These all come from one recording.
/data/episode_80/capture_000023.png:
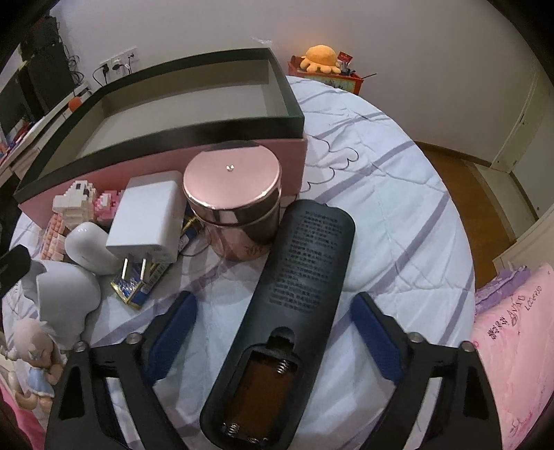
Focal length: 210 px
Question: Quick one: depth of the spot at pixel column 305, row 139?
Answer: 10.4 cm

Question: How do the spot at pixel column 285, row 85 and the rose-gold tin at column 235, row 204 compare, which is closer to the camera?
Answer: the rose-gold tin at column 235, row 204

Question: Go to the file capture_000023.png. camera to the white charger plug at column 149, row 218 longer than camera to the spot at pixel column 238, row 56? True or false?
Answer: false

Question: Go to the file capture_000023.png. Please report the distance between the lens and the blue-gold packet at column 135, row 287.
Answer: 9.4 cm

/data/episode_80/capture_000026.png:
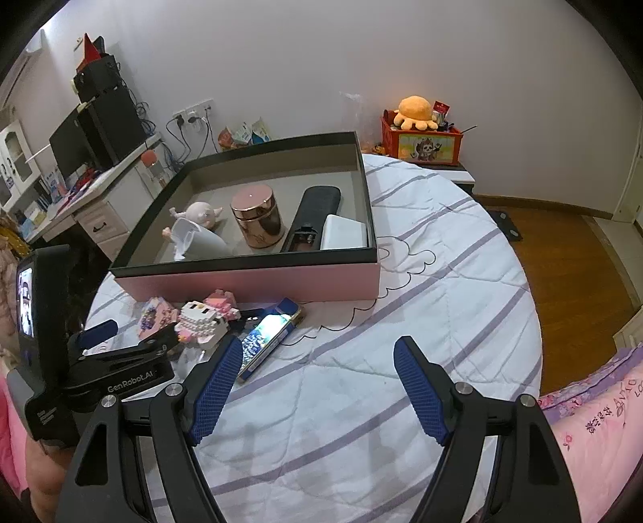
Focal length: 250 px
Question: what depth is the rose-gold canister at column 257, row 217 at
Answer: 21.7 cm

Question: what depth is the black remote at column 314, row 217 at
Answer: 24.0 cm

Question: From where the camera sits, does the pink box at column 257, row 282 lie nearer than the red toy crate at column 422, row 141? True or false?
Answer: true

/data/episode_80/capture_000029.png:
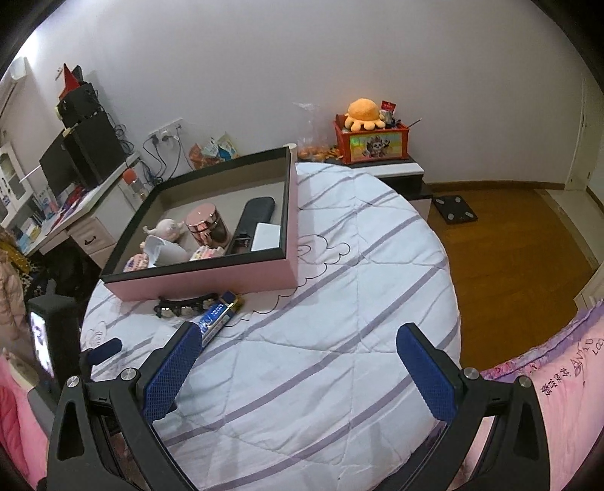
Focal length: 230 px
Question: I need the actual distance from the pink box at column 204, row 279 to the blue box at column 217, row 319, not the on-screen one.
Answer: 4.3 cm

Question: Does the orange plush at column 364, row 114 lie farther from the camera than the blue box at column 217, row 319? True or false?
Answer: true

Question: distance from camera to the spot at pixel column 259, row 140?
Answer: 104.8 cm

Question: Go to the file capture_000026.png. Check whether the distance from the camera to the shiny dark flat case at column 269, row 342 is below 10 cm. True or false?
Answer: false

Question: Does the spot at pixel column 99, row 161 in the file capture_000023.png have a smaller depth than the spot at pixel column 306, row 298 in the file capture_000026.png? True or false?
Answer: true

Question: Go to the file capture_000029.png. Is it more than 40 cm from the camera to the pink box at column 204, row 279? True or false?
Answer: false

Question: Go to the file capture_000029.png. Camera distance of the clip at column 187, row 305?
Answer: 23.2 cm

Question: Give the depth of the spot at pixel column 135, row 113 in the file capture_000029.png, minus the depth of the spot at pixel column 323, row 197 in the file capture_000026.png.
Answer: 56.3 cm

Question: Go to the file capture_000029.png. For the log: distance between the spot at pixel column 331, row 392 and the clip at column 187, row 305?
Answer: 17.3 cm

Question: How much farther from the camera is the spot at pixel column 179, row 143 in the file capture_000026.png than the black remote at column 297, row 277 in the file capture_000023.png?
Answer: 88.5 cm

